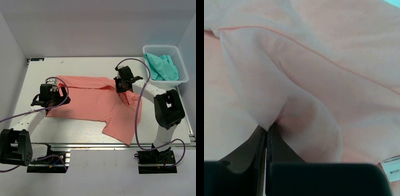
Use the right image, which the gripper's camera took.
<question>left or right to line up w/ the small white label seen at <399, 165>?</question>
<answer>Right</answer>
